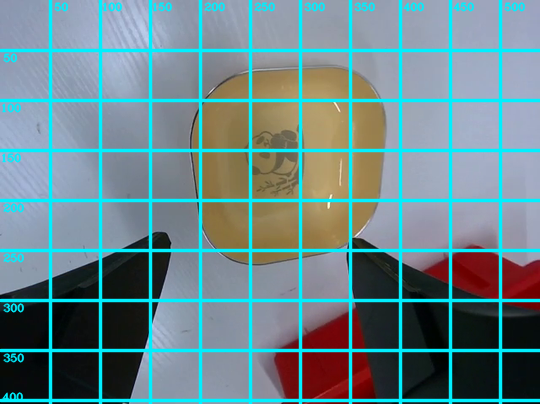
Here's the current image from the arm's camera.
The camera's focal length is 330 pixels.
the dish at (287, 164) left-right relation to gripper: Right
